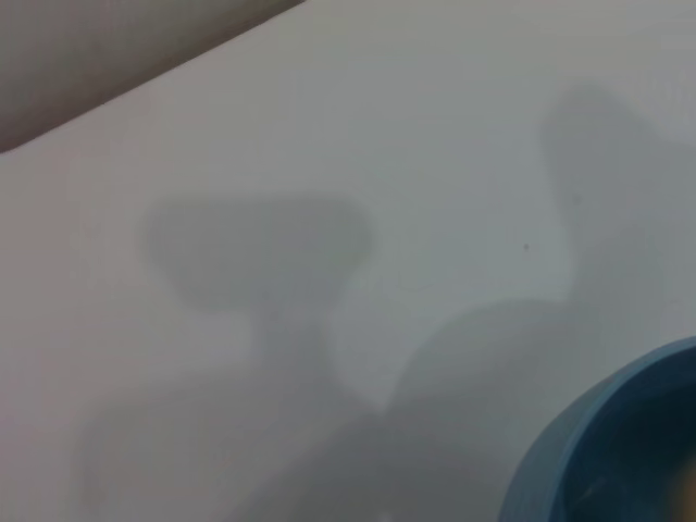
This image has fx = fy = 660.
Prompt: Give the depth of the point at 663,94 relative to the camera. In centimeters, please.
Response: Approximately 34.9 centimeters.

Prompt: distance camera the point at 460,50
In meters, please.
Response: Around 0.355 meters.

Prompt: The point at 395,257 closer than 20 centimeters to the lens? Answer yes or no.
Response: No.

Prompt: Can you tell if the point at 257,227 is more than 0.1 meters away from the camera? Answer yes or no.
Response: Yes.

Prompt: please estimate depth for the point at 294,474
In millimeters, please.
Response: It's about 275 millimeters away.

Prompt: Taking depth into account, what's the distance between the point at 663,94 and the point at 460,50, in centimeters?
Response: It's about 10.8 centimeters.

